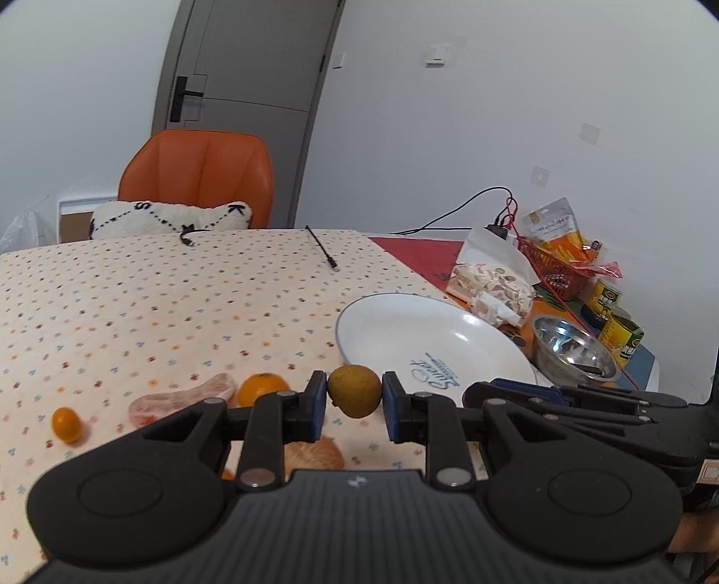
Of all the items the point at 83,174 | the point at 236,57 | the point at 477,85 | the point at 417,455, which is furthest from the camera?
the point at 236,57

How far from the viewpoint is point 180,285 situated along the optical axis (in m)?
0.369

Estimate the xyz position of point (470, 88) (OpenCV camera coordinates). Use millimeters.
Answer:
(385, -717, 920)

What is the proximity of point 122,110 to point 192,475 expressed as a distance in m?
1.772

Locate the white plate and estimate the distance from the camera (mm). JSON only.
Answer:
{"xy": [405, 333], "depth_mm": 372}

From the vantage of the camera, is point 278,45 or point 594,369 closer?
point 594,369

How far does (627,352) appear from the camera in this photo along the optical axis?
15.74 inches

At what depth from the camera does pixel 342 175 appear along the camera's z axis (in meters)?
1.552

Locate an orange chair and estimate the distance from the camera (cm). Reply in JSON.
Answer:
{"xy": [198, 180], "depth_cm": 88.2}

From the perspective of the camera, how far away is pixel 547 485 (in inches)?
2.00

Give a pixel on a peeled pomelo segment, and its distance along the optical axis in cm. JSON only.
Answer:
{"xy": [180, 399], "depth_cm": 21.1}

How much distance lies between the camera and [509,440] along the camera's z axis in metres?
0.072

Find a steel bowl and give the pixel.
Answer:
(571, 355)

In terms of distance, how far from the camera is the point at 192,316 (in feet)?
1.065

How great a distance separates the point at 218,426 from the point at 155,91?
175.2cm

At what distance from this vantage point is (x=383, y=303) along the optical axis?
1.231 ft

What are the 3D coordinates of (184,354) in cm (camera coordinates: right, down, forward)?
(-15.7, 4.9, 27.2)

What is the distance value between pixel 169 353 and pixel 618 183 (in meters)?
0.964

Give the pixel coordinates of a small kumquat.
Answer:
[66,423]

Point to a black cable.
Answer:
[321, 247]

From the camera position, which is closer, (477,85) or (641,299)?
(641,299)

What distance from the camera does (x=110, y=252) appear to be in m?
0.396

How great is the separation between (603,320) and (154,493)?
2.538 feet
